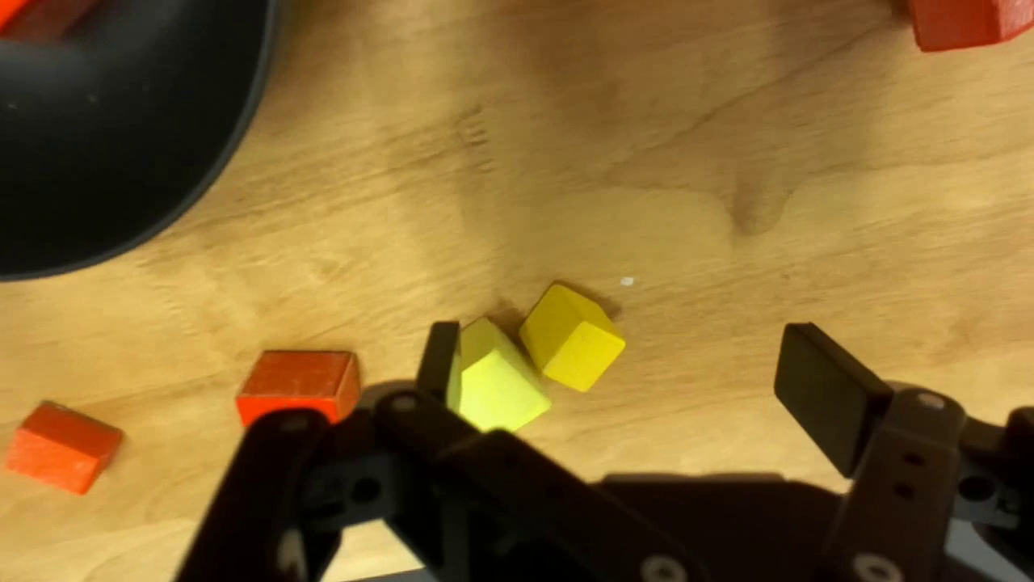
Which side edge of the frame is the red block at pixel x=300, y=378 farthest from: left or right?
Right.
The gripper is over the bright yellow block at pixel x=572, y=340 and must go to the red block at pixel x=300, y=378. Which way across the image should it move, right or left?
Left.
